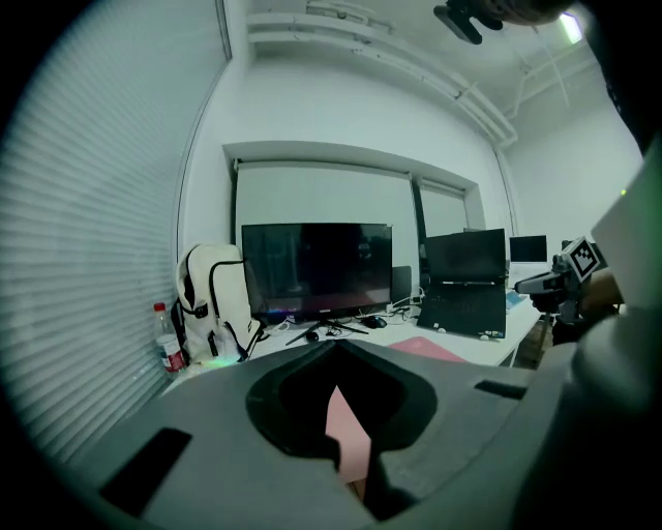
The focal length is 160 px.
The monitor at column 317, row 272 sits 61 cm from the camera.
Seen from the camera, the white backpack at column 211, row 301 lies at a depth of 37 cm.
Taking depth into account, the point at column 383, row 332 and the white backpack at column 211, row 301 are 63 cm apart.
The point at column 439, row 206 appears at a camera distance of 125 cm.
